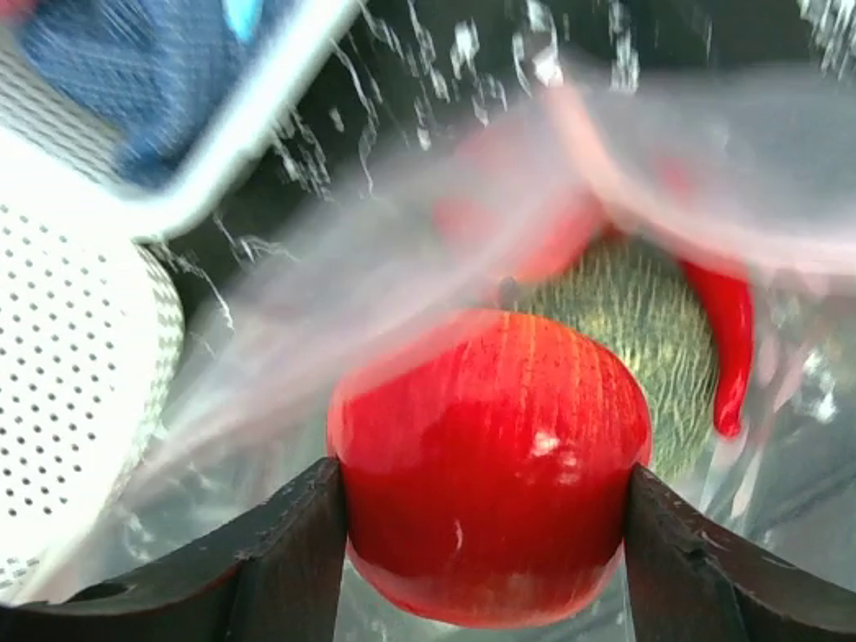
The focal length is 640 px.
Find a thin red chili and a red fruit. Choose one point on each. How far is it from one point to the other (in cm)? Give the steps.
Thin red chili: at (727, 334), depth: about 25.0 cm
Red fruit: at (490, 467), depth: about 12.0 cm
Gap in the image plane: about 9.9 cm
Depth gap = 25.0 - 12.0 = 13.0 cm
Distance = sqrt(gap in the image plane^2 + depth gap^2) = sqrt(9.9^2 + 13.0^2) = 16.3 cm
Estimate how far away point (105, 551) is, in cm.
38.3
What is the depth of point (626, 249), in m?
0.26
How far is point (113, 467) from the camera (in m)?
0.29
